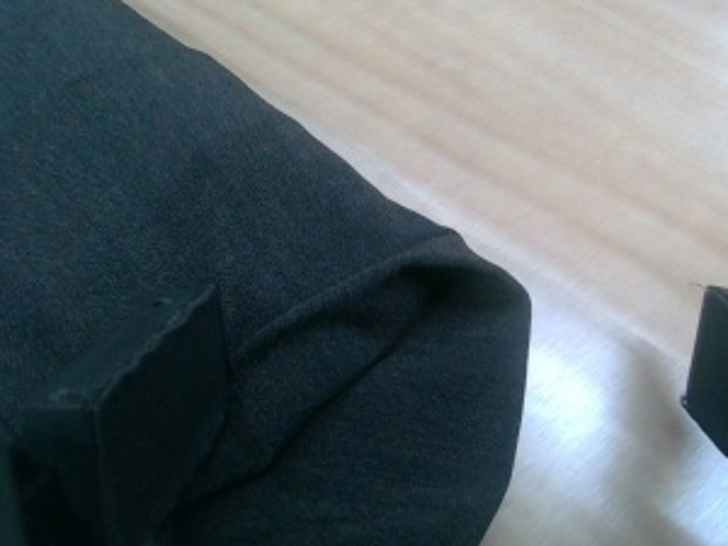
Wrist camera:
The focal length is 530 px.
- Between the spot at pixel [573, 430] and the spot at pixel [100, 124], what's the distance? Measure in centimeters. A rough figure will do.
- Straight line: 12 centimeters.
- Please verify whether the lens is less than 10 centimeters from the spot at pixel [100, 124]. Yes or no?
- no
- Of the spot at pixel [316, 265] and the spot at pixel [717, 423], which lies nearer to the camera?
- The spot at pixel [717, 423] is nearer the lens.
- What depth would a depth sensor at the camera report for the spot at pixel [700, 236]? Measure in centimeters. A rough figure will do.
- Roughly 11 centimeters from the viewpoint.
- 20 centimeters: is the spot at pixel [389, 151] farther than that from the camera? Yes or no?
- no
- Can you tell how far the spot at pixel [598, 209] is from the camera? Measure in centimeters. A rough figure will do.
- That's 12 centimeters.
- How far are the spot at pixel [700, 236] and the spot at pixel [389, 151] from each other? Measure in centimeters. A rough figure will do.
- Just about 8 centimeters.
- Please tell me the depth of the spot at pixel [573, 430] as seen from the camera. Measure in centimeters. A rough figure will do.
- I'd estimate 10 centimeters.
